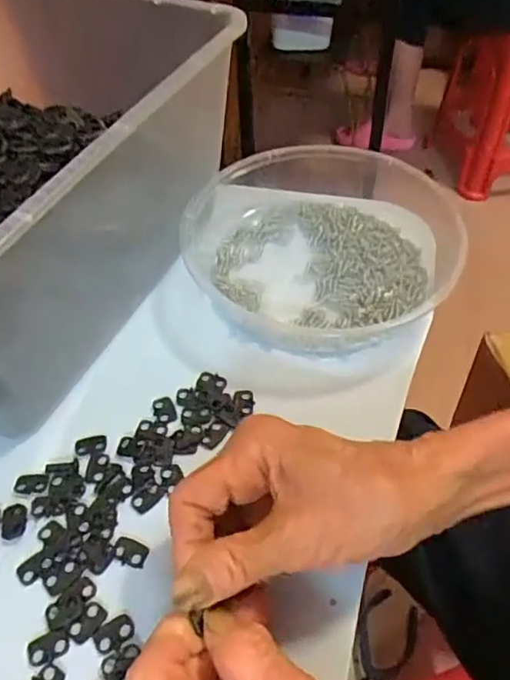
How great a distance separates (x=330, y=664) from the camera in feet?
0.883

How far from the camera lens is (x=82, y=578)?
11.46 inches

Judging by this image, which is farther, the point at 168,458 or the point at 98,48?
the point at 98,48

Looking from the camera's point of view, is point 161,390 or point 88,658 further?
point 161,390

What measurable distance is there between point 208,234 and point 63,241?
0.105 m

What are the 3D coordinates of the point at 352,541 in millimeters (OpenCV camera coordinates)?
(39, 80, 232)

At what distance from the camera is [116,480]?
32.5cm

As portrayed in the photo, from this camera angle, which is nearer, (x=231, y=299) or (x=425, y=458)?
(x=425, y=458)

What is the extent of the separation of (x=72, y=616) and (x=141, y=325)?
0.182m

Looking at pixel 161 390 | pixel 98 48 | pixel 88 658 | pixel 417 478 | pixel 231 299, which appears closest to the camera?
pixel 417 478

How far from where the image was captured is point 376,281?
40.4cm

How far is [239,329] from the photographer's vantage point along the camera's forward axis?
1.281 feet

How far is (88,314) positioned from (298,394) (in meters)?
0.146

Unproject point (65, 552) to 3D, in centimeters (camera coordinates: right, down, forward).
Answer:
(-9.7, 10.9, 29.9)

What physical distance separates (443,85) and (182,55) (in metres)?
1.924

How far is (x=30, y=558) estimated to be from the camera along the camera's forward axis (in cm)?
29.9

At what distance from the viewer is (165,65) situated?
44.0cm

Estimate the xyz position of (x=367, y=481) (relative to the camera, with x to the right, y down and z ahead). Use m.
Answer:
(0.046, 0.058, 0.238)

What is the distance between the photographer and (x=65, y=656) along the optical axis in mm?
269

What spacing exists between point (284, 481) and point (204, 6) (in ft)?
1.036

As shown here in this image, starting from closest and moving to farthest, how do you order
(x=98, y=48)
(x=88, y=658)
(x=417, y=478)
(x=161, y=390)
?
(x=417, y=478) → (x=88, y=658) → (x=161, y=390) → (x=98, y=48)

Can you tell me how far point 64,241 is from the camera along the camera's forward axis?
1.252ft

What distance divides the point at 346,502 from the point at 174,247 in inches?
9.25
